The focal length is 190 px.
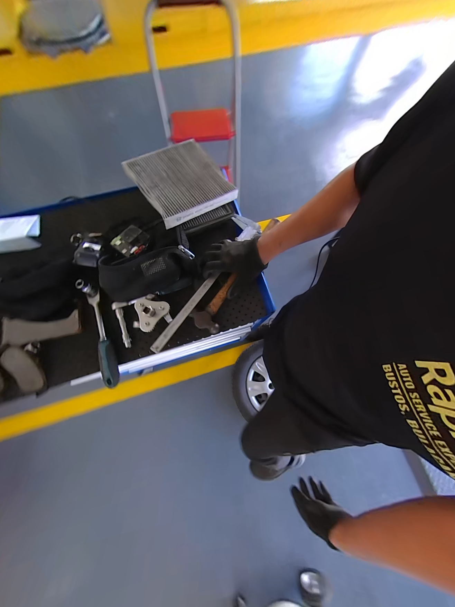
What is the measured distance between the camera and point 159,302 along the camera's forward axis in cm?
42.2

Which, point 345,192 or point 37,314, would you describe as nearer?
point 345,192

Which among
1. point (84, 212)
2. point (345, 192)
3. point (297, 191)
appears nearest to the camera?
point (345, 192)

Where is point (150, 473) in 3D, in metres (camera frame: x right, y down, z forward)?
(-0.721, 1.593, 1.802)

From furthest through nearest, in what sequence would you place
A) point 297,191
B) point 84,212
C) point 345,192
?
point 297,191 → point 84,212 → point 345,192

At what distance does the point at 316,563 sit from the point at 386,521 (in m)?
1.302

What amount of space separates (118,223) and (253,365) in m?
0.992

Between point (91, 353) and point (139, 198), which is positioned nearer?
point (91, 353)

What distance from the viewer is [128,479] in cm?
170.8

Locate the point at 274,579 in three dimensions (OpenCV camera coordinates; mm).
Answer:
(244, 1448, 1008)

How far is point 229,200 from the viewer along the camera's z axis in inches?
19.17

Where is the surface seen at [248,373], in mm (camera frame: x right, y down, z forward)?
(124, 422, 1158)

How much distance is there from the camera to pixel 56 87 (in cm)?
108.7

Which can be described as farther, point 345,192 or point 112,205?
point 112,205

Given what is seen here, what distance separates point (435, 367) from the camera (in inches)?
5.89

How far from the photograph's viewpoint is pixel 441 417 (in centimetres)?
14.7

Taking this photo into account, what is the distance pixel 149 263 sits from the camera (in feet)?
1.418

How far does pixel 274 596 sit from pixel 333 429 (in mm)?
1315

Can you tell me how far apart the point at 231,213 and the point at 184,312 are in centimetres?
28.1

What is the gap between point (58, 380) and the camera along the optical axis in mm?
420

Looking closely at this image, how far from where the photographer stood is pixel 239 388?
1.134 metres

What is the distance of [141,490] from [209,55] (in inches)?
125.65

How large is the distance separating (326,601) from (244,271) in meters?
1.603
